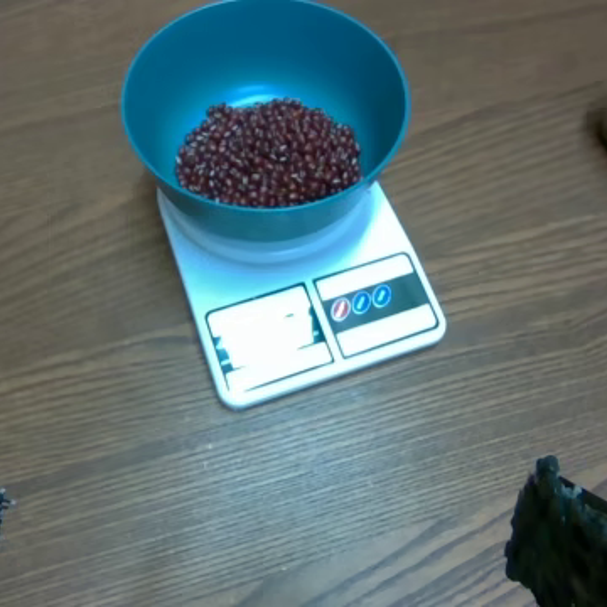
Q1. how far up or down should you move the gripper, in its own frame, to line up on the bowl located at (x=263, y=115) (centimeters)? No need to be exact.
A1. up by 2 centimeters

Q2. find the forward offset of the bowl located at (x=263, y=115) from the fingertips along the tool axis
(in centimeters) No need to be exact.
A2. about 33 centimeters

